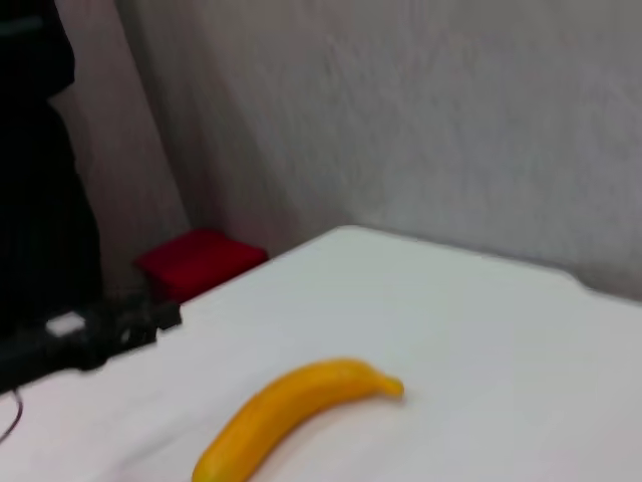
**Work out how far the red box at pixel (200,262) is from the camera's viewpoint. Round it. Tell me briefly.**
I'd estimate 133 centimeters.

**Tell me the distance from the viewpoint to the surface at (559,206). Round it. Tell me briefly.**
Estimated at 62 centimeters.

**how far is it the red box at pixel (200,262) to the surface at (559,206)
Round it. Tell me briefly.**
Straight line: 88 centimeters.

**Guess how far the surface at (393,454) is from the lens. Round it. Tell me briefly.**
It's about 46 centimeters away.

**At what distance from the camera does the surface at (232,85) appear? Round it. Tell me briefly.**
The surface at (232,85) sits about 108 centimeters away.

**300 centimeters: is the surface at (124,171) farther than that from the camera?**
No

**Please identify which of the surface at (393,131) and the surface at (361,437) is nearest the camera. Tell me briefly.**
The surface at (361,437) sits closer.

